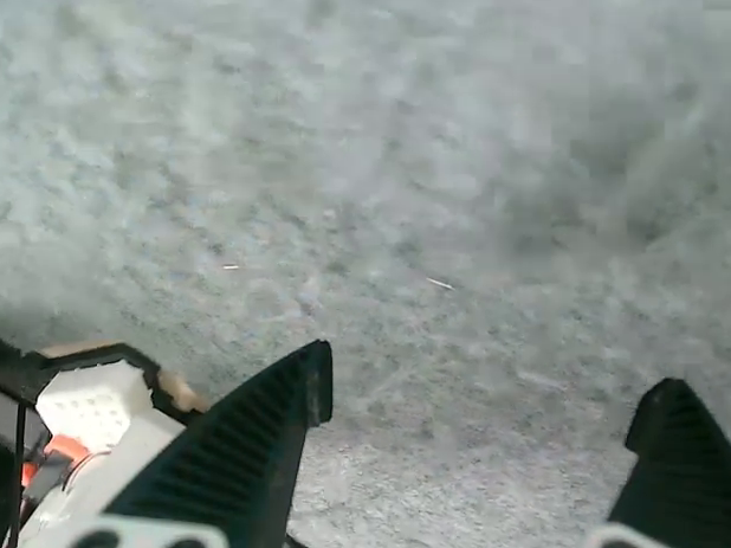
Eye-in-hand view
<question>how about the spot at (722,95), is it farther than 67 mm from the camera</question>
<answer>yes</answer>
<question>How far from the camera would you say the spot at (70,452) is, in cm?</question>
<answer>approximately 25.5 cm</answer>
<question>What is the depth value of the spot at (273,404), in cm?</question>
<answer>approximately 10.5 cm</answer>
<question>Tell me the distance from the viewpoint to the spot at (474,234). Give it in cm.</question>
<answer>approximately 14.3 cm</answer>
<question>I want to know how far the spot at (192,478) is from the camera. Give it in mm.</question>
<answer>approximately 86 mm</answer>
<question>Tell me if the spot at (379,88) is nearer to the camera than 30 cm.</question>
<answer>yes</answer>
